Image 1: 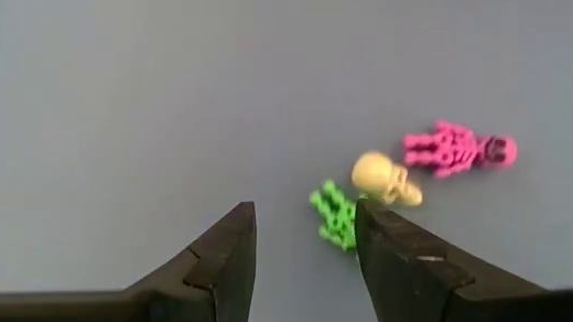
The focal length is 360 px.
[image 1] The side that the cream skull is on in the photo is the right.
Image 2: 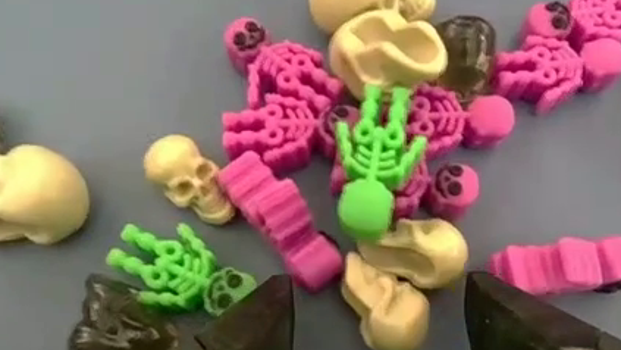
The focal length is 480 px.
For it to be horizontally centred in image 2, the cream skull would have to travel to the right.
